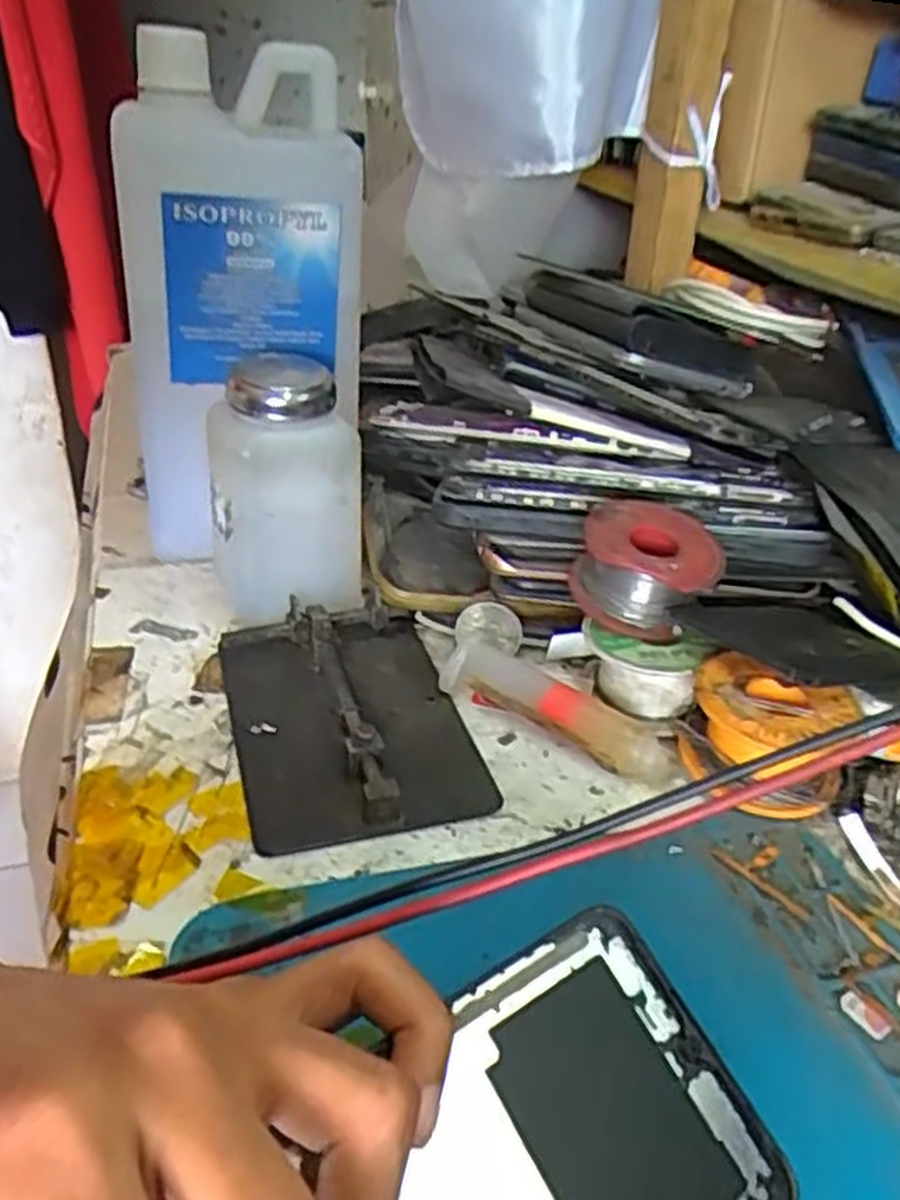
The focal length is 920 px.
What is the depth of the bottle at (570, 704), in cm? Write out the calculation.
Edges: (448, 658), (675, 768)
Physical size ≈ 9.1 cm
Size in pixels = √((675 - 448)² + (768 - 658)²) = 252 px
Distance = focal length · physical size / size in pixels = 920 · 9.1 / 252 = 33.2 cm
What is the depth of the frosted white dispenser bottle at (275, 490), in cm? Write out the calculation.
Edges: (266, 353), (282, 621)
Physical size ≈ 11.1 cm
Size in pixels = √((282 - 266)² + (621 - 353)²) = 268 px
Distance = focal length · physical size / size in pixels = 920 · 11.1 / 268 = 38.1 cm
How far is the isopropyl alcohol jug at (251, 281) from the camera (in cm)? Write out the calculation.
Edges: (157, 23), (208, 557)
Physical size ≈ 23.1 cm
Size in pixels = √((208 - 157)² + (557 - 23)²) = 536 px
Distance = focal length · physical size / size in pixels = 920 · 23.1 / 536 = 39.6 cm
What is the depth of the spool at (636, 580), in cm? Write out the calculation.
Edges: (570, 569), (725, 569)
Physical size ≈ 6.0 cm
Size in pixels = 725 - 570 = 155 px
Distance = focal length · physical size / size in pixels = 920 · 6.0 / 155 = 35.6 cm
